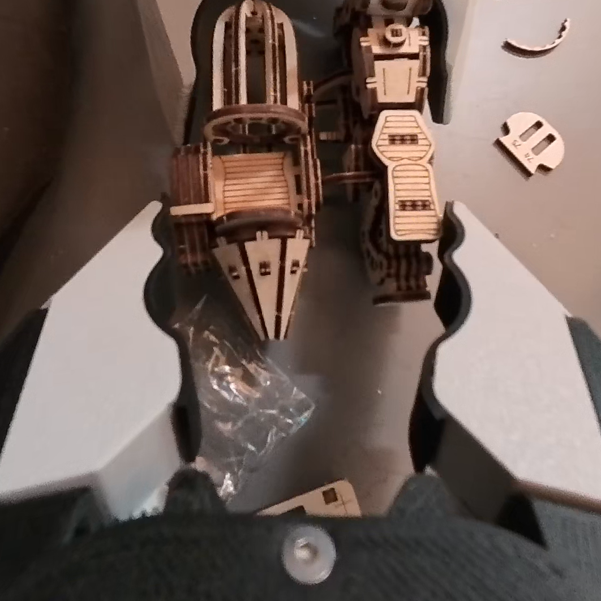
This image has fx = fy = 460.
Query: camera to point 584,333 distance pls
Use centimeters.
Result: 8.4 centimeters.
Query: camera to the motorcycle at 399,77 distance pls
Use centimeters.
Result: 13.0 centimeters.
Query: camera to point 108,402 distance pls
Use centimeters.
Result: 7.4 centimeters.
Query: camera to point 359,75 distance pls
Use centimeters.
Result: 13.5 centimeters.
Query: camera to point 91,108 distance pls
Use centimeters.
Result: 17.4 centimeters.
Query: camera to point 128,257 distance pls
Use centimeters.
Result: 10.3 centimeters.
